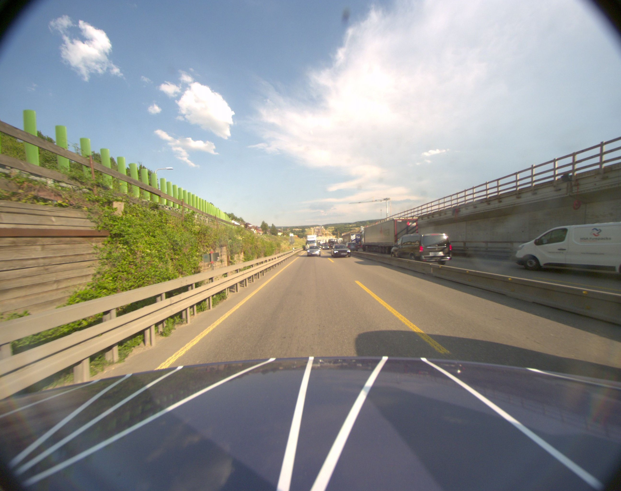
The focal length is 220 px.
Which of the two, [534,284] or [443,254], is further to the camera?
[443,254]

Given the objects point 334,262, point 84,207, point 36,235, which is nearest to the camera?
point 36,235

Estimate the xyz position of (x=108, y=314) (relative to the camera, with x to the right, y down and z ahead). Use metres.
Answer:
(-2.65, 0.87, 2.85)

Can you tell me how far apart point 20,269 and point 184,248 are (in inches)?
159

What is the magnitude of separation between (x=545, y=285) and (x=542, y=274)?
0.14 m

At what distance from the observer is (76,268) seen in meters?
3.56

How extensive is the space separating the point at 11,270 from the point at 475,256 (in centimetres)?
2317

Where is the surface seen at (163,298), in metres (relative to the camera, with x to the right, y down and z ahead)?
(-2.64, 0.90, 3.88)

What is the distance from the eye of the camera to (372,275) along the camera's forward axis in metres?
11.0

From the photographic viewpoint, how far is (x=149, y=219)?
5.47 m

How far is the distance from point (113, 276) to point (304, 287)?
5.67m

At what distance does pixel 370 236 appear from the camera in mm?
33395

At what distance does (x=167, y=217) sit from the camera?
6201 millimetres

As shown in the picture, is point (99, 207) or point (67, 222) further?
point (99, 207)

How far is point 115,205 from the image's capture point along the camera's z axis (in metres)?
4.53

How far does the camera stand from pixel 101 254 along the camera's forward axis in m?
4.00

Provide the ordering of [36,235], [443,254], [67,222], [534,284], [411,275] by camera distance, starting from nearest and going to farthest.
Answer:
[534,284] < [36,235] < [67,222] < [411,275] < [443,254]

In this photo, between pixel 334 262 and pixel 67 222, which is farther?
pixel 334 262

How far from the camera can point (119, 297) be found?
4.03 meters

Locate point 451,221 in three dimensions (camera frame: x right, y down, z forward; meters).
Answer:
(16.02, -3.00, 25.03)

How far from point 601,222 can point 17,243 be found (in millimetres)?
22217

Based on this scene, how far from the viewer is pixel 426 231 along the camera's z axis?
31.5 meters

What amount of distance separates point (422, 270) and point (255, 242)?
11536 millimetres
